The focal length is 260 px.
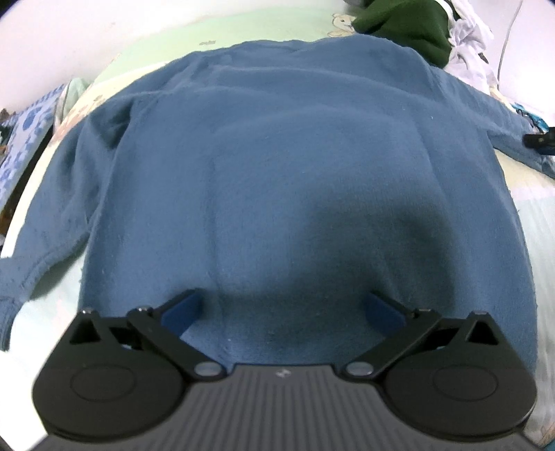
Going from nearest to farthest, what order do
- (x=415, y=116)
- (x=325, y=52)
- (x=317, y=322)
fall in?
(x=317, y=322) < (x=415, y=116) < (x=325, y=52)

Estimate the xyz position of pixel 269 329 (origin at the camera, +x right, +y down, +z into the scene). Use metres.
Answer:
(-0.009, 0.057, 0.140)

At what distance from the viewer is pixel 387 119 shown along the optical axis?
216 mm

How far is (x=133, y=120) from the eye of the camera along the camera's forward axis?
20.3 cm

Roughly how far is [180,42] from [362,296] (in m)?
0.516

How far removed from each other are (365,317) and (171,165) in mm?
181

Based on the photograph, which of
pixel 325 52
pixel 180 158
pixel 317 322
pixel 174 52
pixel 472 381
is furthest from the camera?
pixel 174 52

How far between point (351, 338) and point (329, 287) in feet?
0.110

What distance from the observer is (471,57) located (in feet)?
0.870

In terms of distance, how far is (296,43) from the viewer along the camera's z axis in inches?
11.95

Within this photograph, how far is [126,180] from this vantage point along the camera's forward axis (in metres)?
0.183

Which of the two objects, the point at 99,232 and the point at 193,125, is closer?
the point at 99,232

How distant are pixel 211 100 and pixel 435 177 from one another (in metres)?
0.218

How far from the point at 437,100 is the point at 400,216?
176 mm

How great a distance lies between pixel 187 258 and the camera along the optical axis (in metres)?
0.159

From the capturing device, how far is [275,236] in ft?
0.542

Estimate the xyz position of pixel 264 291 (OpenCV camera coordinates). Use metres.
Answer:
(-0.012, 0.036, 0.150)

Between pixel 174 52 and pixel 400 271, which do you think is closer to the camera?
pixel 400 271

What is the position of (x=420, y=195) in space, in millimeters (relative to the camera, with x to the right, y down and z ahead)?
(104, -27, 177)

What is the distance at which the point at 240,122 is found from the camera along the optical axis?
0.698ft

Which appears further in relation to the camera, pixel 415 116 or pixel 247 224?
pixel 415 116

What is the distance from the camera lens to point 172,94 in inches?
8.56

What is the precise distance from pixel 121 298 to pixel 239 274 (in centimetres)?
8.7
